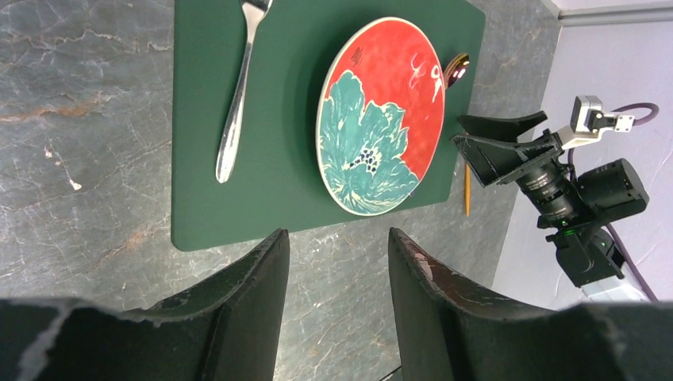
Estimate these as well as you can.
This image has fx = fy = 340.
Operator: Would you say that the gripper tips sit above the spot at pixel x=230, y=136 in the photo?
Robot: no
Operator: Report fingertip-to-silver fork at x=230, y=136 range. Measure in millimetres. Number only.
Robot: 177
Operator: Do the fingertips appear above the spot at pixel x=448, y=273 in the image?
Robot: yes
